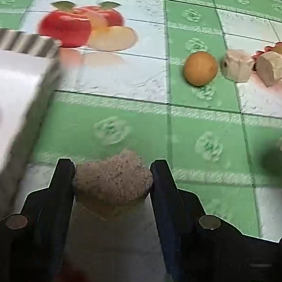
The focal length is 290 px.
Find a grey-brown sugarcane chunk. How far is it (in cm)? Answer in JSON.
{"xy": [113, 186], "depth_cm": 11.0}
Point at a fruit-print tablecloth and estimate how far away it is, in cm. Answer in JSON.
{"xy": [208, 18], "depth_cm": 28.1}
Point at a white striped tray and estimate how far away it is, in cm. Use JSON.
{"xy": [20, 164], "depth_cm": 15.6}
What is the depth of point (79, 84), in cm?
21.7
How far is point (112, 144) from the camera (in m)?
0.186
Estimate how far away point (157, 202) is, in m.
0.101
